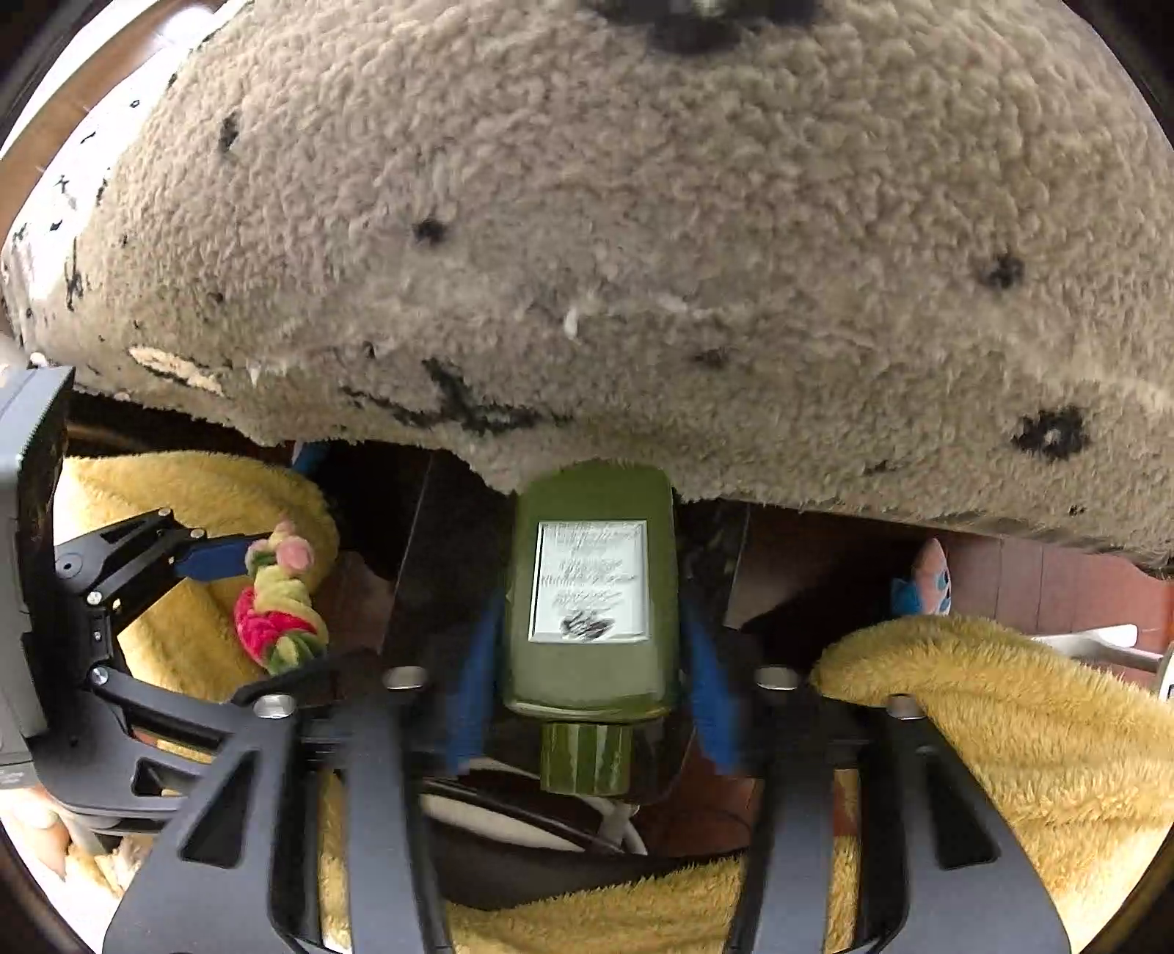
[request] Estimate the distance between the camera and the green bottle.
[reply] about 93 mm
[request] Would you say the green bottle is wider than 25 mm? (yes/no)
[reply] yes
